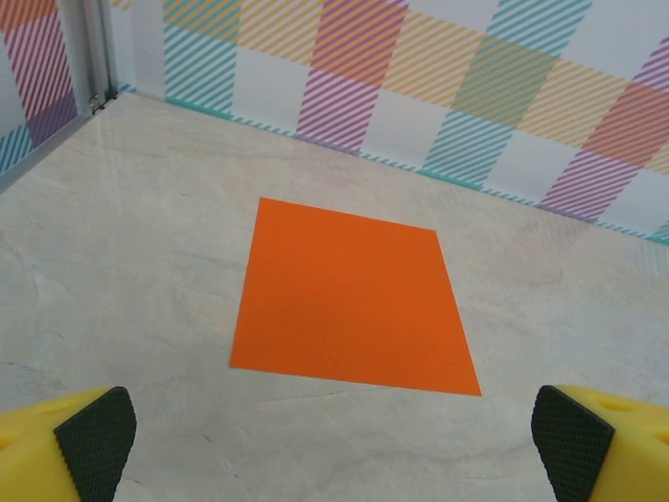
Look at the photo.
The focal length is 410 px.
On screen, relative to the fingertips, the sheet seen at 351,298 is higher.
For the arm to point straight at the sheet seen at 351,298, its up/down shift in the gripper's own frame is 5 inches down.
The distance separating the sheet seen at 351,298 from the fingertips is 10 inches.
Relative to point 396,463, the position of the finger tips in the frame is higher.
